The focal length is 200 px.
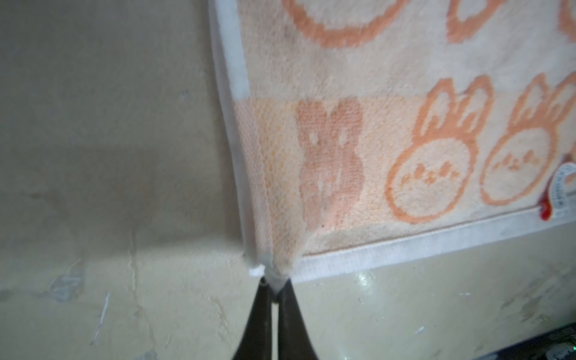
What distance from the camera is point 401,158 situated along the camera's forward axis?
98mm

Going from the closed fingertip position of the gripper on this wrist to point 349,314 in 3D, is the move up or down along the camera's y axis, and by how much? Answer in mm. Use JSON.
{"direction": "down", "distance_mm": 49}

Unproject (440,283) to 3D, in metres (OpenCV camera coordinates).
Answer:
(0.133, 0.084, 0.164)

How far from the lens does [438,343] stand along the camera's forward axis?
207mm

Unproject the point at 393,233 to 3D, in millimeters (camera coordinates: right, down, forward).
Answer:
(68, 33, 119)

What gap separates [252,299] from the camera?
0.124 metres

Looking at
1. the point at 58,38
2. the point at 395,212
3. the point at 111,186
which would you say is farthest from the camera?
the point at 395,212

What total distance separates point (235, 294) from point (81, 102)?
0.111 meters

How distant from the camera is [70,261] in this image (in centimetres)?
9.0

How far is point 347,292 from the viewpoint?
14.2 cm

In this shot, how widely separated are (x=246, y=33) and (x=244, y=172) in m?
0.048

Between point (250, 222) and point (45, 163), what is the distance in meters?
0.080

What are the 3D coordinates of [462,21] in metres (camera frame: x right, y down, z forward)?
(0.073, -0.056, 0.079)

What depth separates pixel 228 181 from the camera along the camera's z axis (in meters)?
0.091

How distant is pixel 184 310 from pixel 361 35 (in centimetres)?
15.3

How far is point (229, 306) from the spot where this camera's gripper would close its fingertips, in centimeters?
4.7

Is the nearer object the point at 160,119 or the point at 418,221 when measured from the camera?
the point at 160,119

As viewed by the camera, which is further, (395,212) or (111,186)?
(395,212)

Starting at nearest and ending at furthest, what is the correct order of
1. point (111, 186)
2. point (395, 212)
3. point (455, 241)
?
point (111, 186), point (395, 212), point (455, 241)

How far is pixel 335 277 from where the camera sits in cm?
13.2

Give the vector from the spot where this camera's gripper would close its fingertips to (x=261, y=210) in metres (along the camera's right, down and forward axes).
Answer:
(-0.007, -0.035, -0.001)

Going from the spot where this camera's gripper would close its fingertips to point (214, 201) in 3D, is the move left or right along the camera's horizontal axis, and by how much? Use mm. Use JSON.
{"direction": "left", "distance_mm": 29}

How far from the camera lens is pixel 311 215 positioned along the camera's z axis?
0.100 m

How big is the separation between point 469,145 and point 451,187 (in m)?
0.023

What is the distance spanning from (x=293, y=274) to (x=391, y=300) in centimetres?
9.9

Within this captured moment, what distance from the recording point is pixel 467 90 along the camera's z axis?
91 mm
